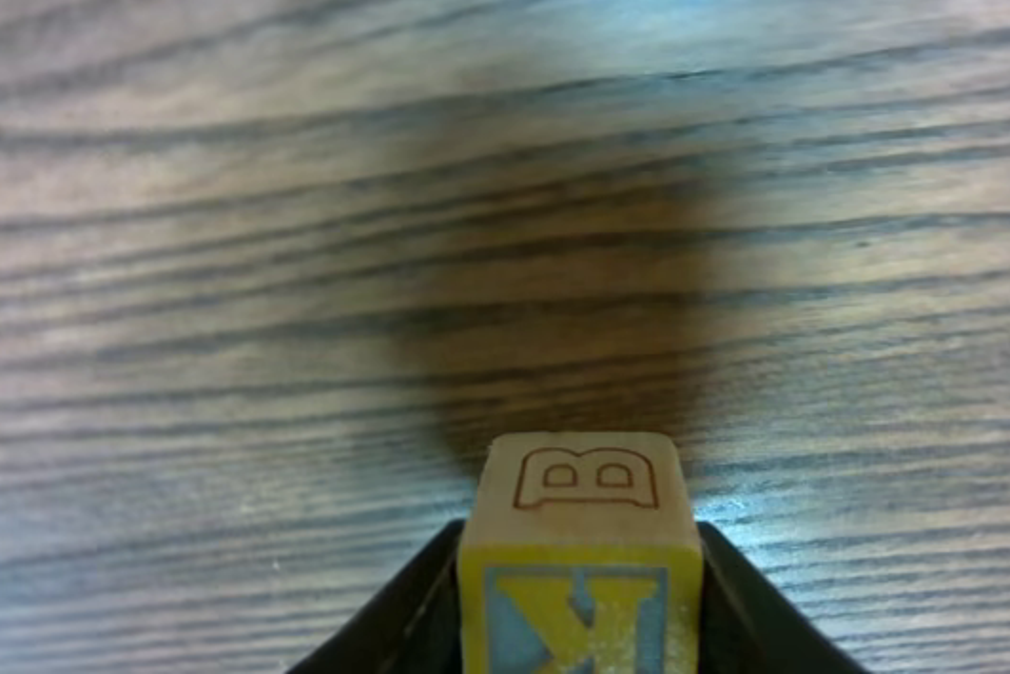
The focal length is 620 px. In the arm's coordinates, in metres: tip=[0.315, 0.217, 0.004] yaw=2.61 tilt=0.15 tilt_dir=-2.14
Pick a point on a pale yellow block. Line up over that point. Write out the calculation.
Pale yellow block: at (581, 549)
Spot straight below the gripper: (577, 555)
Gap right in the picture ≈ 0.000 m
Gap up in the picture ≈ 0.013 m
Picture right, in the arm's axes = (cos(yaw), sin(yaw)) = (cos(2.61), sin(2.61)) = (-0.862, 0.507)
Picture up, in the arm's axes = (-sin(yaw), cos(yaw)) = (-0.507, -0.862)
Move = gap right × picture right + gap up × picture up = 0.000 × (-0.862, 0.507) + 0.013 × (-0.507, -0.862) = (-0.007, -0.011) m
Target = tip + move = (0.315, 0.217) + (-0.007, -0.011) = (0.308, 0.206) m
Length of the move = √((-0.007)² + (-0.011)²) = 0.013 m
Lined up to begin with (within 0.02 m)? 0.013 < 0.02, so yes
